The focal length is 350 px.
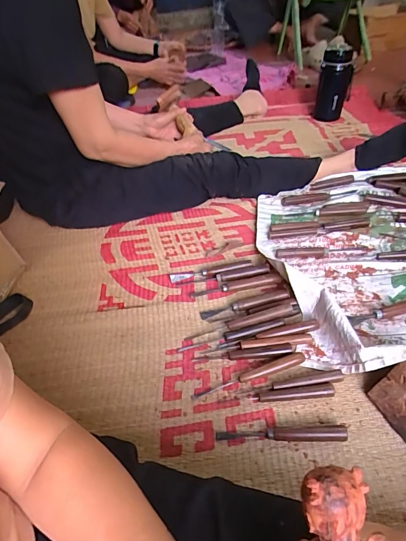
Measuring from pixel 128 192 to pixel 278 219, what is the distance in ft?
1.182

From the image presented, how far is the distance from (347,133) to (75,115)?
893 mm

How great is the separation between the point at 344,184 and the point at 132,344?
68.4 cm

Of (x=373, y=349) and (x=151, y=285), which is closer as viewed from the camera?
(x=373, y=349)

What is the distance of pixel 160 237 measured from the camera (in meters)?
0.840

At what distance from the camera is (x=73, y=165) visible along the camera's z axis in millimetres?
760

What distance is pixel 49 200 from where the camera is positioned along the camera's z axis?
31.34 inches

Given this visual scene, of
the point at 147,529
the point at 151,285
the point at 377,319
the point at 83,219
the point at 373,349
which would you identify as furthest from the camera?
the point at 83,219

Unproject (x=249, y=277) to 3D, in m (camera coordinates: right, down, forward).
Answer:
(0.090, 0.018, 0.690)

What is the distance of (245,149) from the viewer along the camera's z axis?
118.3cm

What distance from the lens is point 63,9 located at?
1.960 feet

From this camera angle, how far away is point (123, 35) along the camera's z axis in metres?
1.654

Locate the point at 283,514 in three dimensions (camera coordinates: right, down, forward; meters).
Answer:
(0.076, 0.230, 0.310)

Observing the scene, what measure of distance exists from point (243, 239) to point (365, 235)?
0.874ft

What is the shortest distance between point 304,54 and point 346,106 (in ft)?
1.981

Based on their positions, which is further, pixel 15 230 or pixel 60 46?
pixel 15 230

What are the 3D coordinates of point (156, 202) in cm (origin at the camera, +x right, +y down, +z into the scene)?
(-11.3, -15.9, 86.1)

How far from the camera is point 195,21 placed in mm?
2317

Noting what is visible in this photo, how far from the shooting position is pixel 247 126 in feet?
4.307

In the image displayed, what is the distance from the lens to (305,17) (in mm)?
1899

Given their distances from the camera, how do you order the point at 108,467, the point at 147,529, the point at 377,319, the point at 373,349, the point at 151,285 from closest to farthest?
the point at 147,529 < the point at 108,467 < the point at 373,349 < the point at 377,319 < the point at 151,285

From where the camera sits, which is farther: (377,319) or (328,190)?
(328,190)

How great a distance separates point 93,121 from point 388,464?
756mm
